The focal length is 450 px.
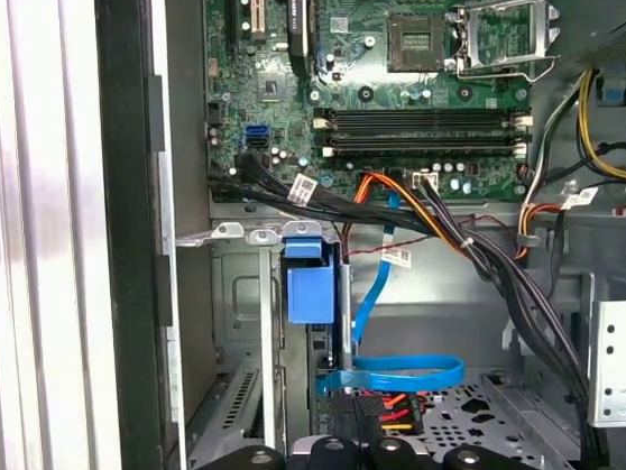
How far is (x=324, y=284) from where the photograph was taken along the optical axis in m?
0.206

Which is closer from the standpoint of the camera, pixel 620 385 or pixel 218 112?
pixel 620 385

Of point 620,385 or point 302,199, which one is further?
point 302,199

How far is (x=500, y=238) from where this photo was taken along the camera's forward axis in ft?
1.151

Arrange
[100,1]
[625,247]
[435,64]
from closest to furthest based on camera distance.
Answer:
[100,1], [625,247], [435,64]

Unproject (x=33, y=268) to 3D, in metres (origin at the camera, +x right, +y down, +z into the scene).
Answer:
(-0.119, 0.014, 0.190)

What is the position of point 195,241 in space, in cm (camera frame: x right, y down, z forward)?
(-5.4, 0.3, 20.6)

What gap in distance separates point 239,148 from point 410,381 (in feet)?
0.713

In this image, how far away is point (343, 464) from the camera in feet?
0.342

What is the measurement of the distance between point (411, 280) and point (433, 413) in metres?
0.105

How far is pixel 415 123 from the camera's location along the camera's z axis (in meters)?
0.332

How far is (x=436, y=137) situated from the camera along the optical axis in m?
0.333

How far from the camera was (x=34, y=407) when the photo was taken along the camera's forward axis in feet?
0.641

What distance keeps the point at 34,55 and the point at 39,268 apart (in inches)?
3.46

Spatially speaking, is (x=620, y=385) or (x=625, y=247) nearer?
(x=620, y=385)

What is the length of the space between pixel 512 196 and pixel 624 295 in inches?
5.05

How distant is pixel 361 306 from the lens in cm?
30.0

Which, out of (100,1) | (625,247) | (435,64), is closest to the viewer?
(100,1)

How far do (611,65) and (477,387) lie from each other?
27.3 centimetres

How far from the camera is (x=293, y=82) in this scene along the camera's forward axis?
33.9 centimetres

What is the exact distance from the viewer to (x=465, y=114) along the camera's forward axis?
13.10 inches

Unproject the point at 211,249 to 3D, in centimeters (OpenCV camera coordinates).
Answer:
(-8.1, 1.2, 36.1)

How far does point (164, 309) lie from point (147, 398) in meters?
0.040
